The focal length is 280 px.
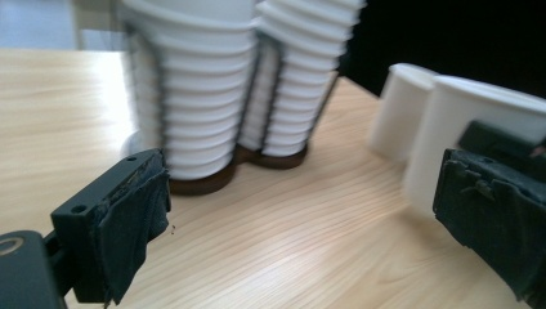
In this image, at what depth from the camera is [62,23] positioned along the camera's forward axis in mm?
2133

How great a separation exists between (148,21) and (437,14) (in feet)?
3.74

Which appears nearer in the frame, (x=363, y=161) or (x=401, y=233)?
(x=401, y=233)

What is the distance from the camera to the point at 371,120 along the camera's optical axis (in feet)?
1.56

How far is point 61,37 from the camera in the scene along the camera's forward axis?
1.93 m

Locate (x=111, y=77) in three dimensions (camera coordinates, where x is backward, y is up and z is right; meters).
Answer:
(-0.372, 0.103, -0.216)

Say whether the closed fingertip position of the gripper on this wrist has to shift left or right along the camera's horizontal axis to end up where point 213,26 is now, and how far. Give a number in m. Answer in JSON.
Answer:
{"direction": "left", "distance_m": 0.046}

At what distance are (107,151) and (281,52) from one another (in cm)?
18.4

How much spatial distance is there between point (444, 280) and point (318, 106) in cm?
19.6

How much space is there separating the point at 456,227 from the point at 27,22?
279.9 centimetres

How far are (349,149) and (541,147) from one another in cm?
20.8

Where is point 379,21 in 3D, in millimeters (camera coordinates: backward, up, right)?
(-1117, 536, 427)

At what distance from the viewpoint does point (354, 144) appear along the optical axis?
39.1 cm

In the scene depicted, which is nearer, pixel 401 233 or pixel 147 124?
pixel 147 124

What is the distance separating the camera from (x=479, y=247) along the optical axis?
74 millimetres

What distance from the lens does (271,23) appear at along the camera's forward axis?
236 millimetres

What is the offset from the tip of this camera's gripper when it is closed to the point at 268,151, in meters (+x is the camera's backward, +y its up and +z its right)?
(-0.182, 0.011, -0.014)

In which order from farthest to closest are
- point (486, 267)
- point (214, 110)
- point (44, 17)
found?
point (44, 17), point (486, 267), point (214, 110)

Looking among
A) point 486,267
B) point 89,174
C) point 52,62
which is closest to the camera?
point 89,174

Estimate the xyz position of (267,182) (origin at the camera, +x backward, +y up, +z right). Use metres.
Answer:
(-0.282, -0.028, -0.006)

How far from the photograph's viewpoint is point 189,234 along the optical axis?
0.21 m

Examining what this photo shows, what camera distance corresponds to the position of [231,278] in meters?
0.19

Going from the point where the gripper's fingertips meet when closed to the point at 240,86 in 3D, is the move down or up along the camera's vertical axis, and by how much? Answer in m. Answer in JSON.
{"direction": "up", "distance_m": 0.060}

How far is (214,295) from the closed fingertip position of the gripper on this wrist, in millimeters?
118

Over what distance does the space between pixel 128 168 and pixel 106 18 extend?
1.61 metres

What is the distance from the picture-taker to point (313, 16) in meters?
0.22

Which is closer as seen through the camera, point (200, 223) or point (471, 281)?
point (200, 223)
